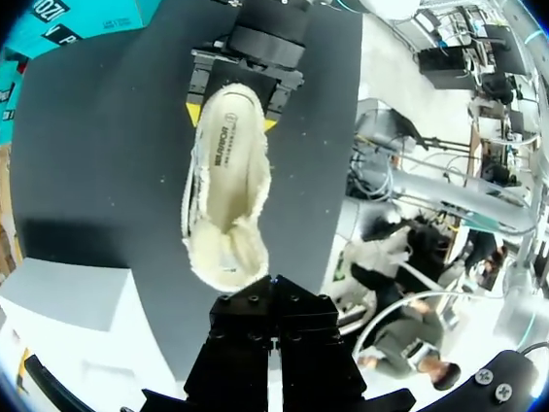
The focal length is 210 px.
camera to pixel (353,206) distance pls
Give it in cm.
100.7cm.
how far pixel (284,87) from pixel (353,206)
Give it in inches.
34.8in.
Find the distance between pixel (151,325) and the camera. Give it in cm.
29.9cm.
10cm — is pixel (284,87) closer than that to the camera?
No.
